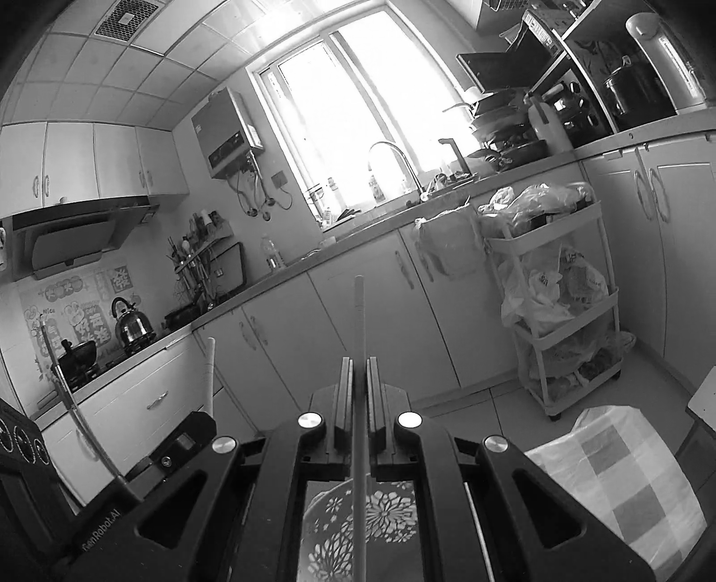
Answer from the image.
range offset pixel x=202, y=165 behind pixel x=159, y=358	0.54 metres
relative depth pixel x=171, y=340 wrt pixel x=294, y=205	-0.41 metres
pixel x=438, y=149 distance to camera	1.28 metres
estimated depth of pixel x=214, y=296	1.57 metres
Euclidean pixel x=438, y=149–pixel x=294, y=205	0.87 metres
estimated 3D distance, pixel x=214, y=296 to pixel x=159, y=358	0.66 metres
